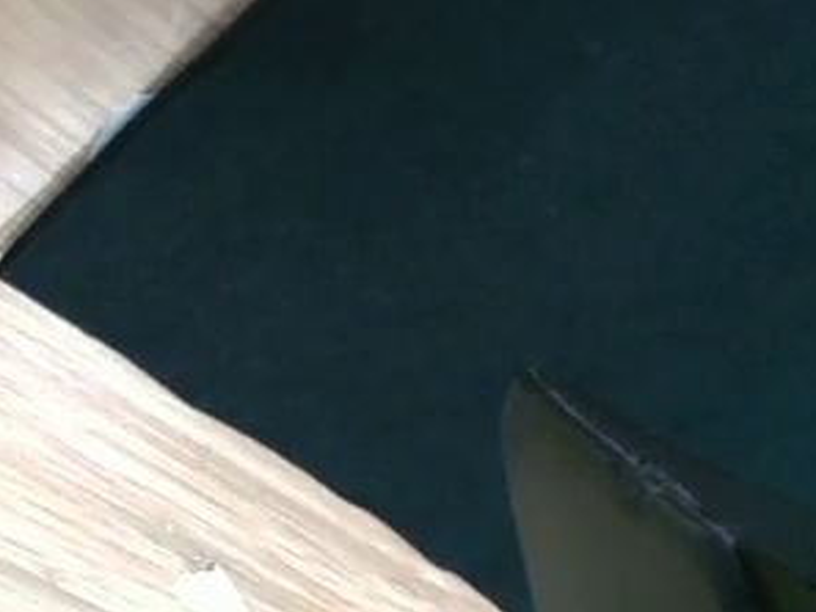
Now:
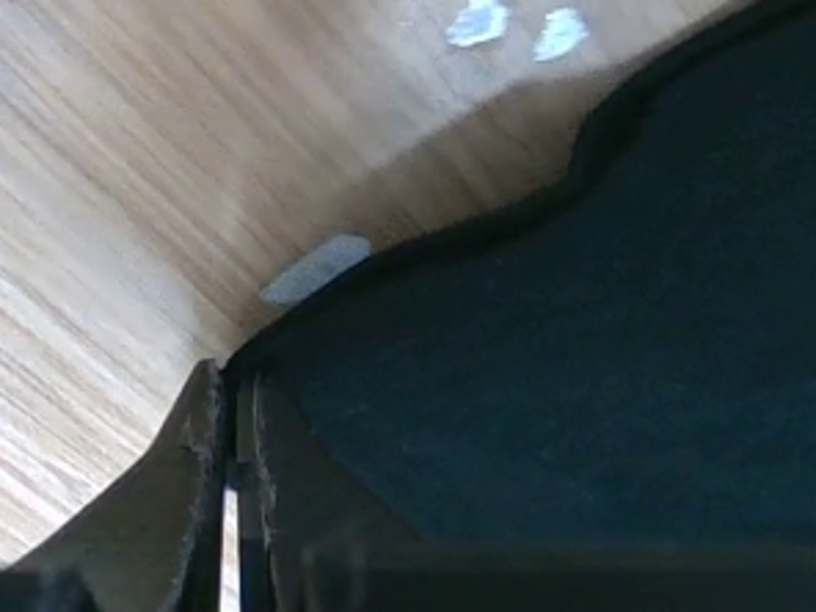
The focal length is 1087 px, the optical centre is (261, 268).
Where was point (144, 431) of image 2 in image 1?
[16, 301]
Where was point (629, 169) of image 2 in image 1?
[350, 1]
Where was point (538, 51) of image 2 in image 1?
out of view
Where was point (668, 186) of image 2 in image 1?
[384, 11]
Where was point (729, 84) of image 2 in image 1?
out of view
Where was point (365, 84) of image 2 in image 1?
out of view
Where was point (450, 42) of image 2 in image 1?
out of view
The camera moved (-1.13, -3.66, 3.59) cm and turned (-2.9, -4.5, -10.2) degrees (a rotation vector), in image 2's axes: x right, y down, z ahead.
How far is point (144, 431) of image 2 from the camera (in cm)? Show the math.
Match in image 1: (16, 301)
Lens distortion: small
With the camera's turn undone = (16, 301) rotated by (2.9, 4.5, 10.2) degrees = (107, 210)
Disparity in y = 210 - 431 = -221 px
Pixels from centre = 210 - 268 = -58 px
Depth = (focal length × move down - pixels from centre × move ahead) / disparity = (1087 × (-3.66) - (-58) × 3.59) / (-221) = (-3978.42 - (-208.22)) / (-221) = -3770.2 / (-221) = 17.1 cm
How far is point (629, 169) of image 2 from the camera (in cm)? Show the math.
Match in image 1: (350, 1)
Lens distortion: small
With the camera's turn undone = (350, 1) rotated by (2.9, 4.5, 10.2) degrees = (490, -33)
Disparity in y = -33 - 169 = -202 px
Pixels from centre = -33 - 268 = -301 px
Depth = (focal length × move down - pixels from centre × move ahead) / disparity = (1087 × (-3.66) - (-301) × 3.59) / (-202) = (-3978.42 - (-1080.59)) / (-202) = -2897.83 / (-202) = 14.3 cm
